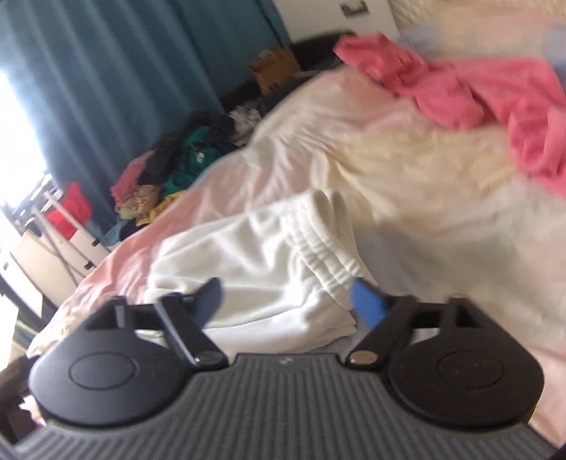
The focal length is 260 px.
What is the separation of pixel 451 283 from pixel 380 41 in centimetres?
62.7

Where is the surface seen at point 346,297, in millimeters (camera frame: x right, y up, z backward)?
(53, -71, -227)

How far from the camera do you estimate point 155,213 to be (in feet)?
3.50

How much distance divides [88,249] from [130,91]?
2.956 feet

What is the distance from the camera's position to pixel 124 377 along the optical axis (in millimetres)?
43

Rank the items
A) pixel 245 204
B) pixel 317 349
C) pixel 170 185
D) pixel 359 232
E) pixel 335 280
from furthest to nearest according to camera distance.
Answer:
pixel 170 185 → pixel 245 204 → pixel 359 232 → pixel 317 349 → pixel 335 280

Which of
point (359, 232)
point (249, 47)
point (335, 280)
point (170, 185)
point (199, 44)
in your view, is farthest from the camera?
point (249, 47)

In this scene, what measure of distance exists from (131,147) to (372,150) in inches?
55.63

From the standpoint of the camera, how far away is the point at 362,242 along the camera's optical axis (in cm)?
36.0

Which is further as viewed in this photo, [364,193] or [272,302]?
[364,193]

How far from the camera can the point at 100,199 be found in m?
1.26

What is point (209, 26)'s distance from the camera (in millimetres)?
1250

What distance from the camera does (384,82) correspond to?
0.58m

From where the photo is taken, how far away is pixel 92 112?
1.10 metres

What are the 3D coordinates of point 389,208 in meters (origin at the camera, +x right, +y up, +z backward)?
(0.150, 0.016, -0.367)

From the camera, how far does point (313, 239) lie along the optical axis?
9.92 inches

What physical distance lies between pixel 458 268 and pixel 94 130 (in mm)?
1684

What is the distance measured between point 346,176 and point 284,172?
12.6 cm

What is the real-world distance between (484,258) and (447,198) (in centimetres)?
11.2

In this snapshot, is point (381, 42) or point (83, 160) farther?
point (83, 160)

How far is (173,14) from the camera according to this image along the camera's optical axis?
1.08 meters

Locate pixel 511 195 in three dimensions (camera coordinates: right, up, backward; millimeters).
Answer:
(319, 34, -272)
